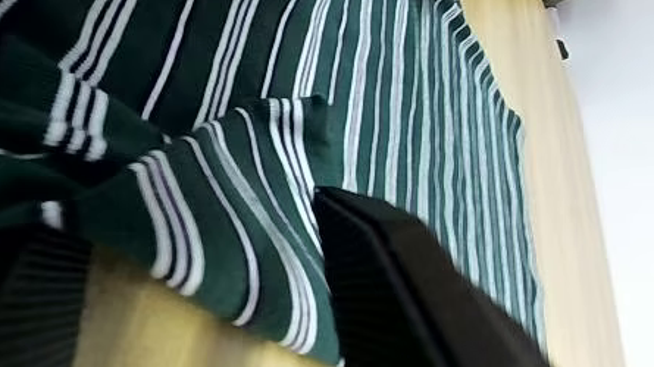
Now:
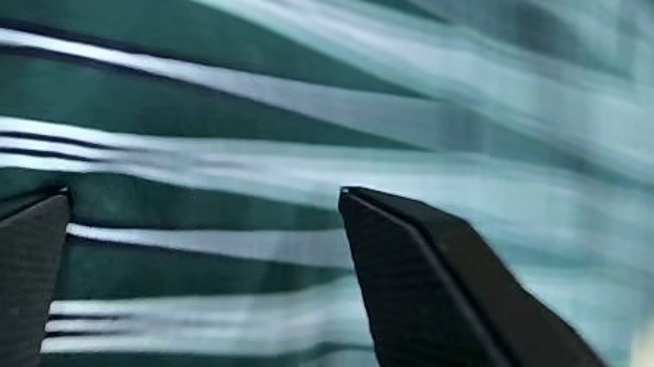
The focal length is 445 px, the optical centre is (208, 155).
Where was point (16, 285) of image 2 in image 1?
on the gripper
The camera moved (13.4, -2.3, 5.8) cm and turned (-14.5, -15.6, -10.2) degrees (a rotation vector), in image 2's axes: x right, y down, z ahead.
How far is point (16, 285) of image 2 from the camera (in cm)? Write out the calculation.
Same point in image 1: it moves with the camera, so can't triangulate
Depth ≈ 7.4 cm
